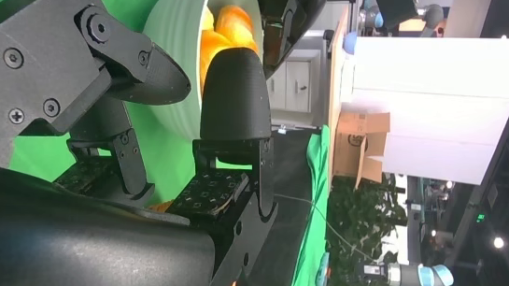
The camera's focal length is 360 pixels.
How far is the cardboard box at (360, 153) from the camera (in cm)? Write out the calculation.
Real size ~ 45.8 cm
Edge pixels: (358, 185), (364, 114)
Size in pixels = sqrt((364 - 358)**2 + (185 - 114)**2) = 71 px
Depth = focal length * real size / size in pixels = 360 * 45.8 / 71 = 232.2 cm
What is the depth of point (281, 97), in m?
2.213
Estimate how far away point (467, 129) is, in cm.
222.6
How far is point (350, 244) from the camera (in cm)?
426.7
